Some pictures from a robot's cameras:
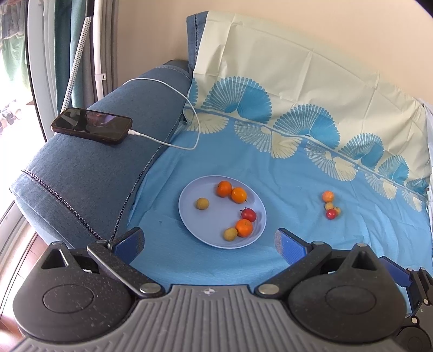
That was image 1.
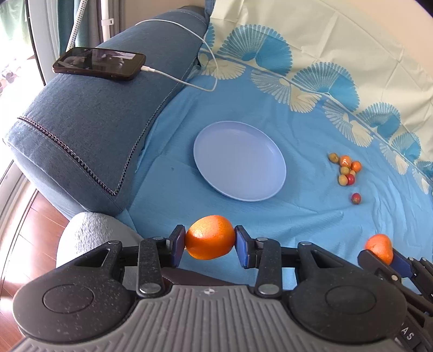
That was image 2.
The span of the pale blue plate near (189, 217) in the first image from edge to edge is 19.2 cm.
